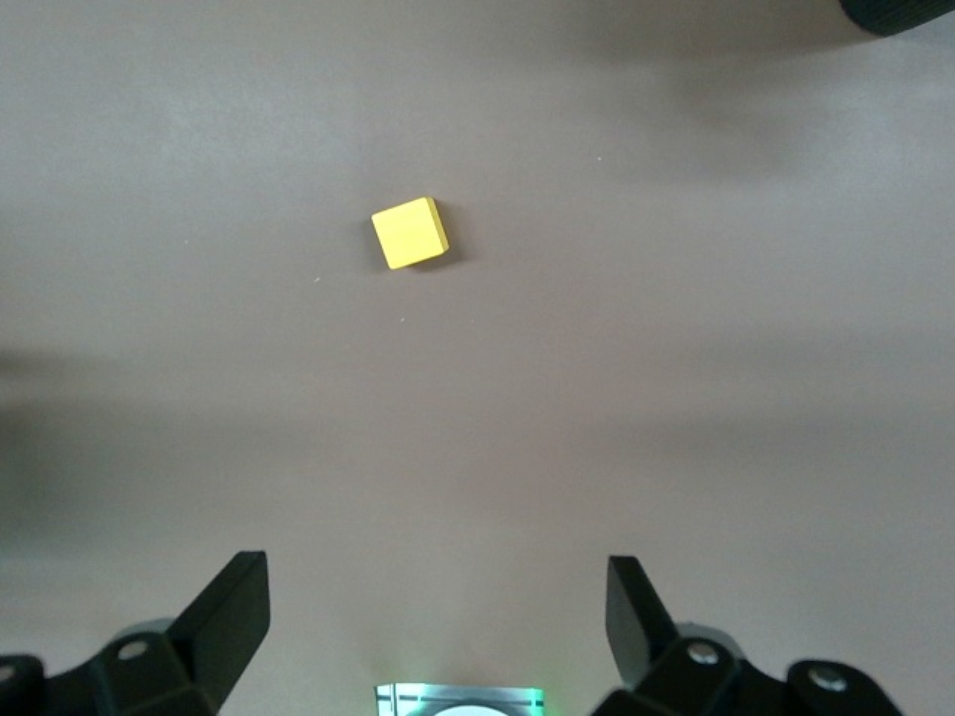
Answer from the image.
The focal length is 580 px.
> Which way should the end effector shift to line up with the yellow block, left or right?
Left.
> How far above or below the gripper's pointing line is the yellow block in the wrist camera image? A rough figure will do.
131 mm up.
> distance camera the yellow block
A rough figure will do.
493 mm.
